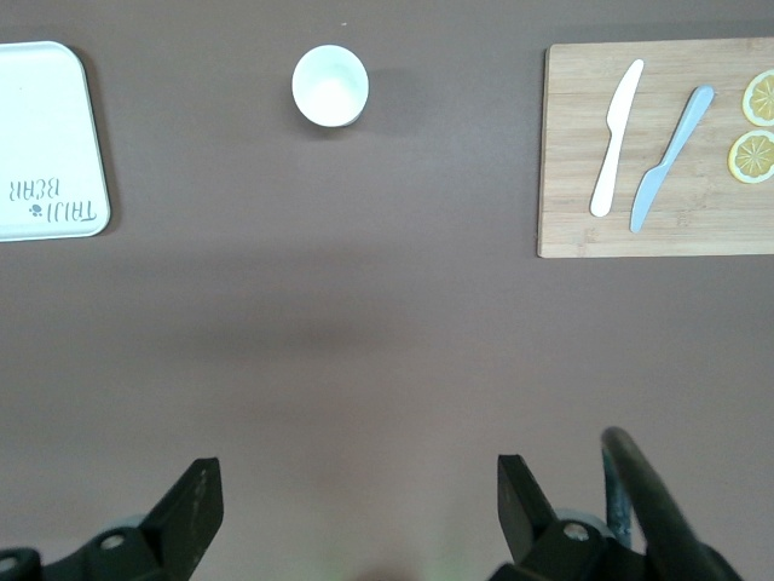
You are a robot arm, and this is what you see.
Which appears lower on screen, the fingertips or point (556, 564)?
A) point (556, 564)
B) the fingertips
A)
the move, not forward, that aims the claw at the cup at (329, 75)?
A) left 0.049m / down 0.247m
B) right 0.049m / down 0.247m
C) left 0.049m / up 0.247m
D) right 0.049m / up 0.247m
C)
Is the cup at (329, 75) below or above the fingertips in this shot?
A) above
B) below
A)
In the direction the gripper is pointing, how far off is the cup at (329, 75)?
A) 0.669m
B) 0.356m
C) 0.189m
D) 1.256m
B)
